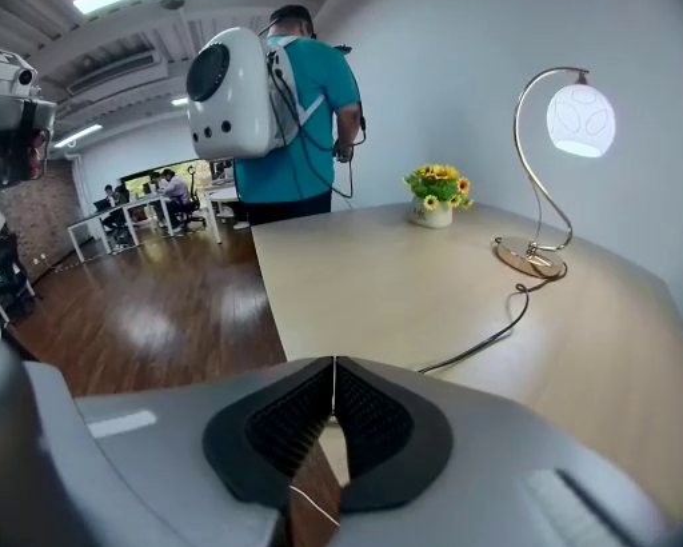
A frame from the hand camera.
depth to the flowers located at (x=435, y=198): 0.430 meters.
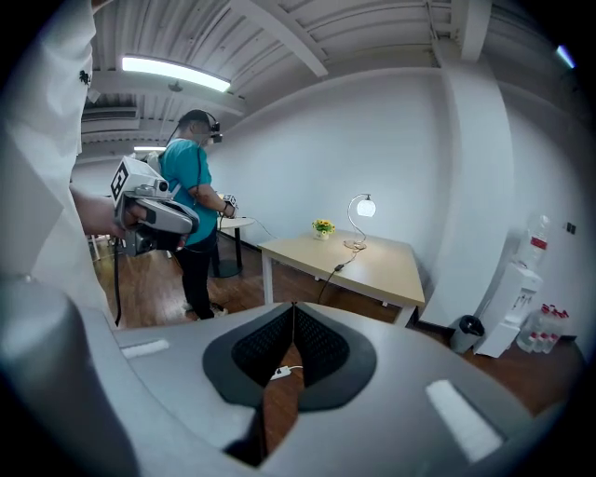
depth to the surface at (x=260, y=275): 1.827 meters.
